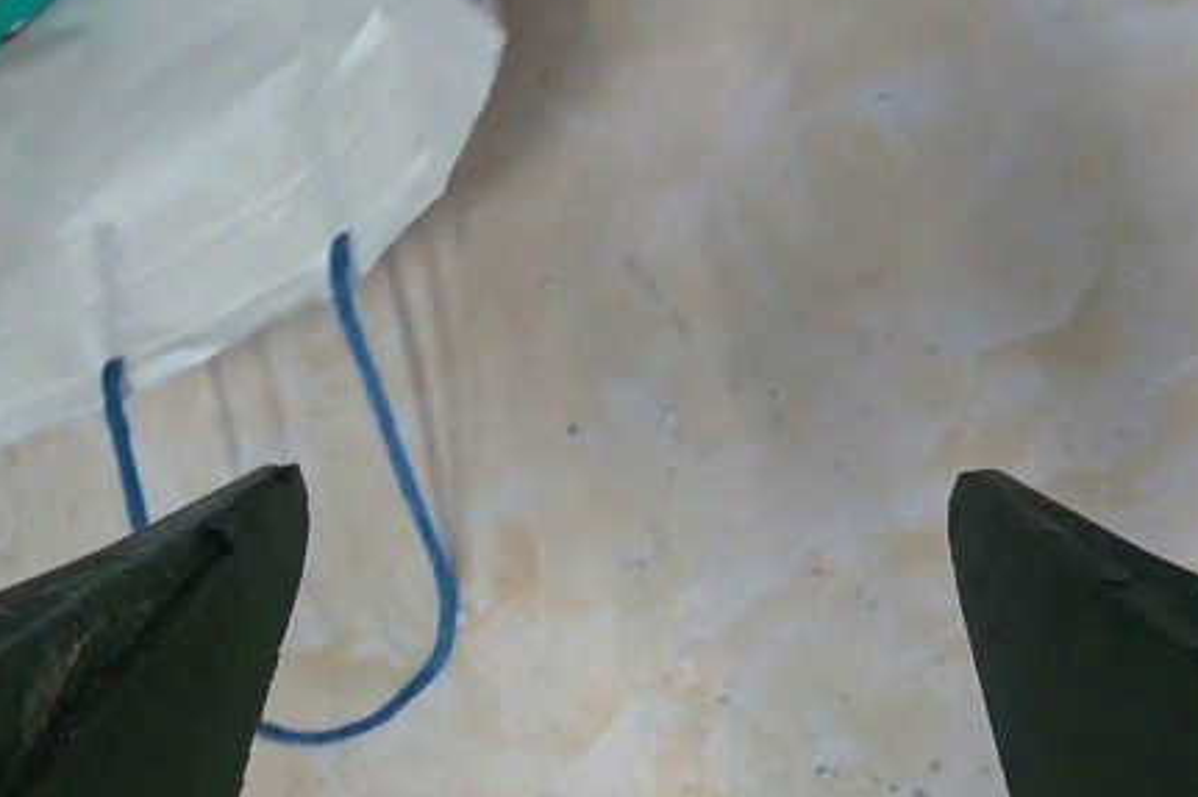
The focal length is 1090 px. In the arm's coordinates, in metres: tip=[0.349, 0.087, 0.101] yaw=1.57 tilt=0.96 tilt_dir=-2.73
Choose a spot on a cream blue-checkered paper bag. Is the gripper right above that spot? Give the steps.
Cream blue-checkered paper bag: at (257, 84)
Where the gripper would land: (842, 432)
Gap right in the image ≈ -0.157 m
Gap up in the image ≈ 0.083 m
Image right, in the arm's axes = (cos(yaw), sin(yaw)) = (cos(1.57), sin(1.57)) = (0.001, 1.000)
Image up, in the arm's axes = (-sin(yaw), cos(yaw)) = (-1.000, 0.001)
Move = gap right × image right + gap up × image up = -0.157 × (0.001, 1.000) + 0.083 × (-1.000, 0.001) = (-0.083, -0.157) m
New position = tip + move = (0.349, 0.087) + (-0.083, -0.157) = (0.266, -0.070) m
Length of the move = √((-0.083)² + (-0.157)²) = 0.178 m
Lined up (within 0.02 m)? 0.178 ≥ 0.02, so no
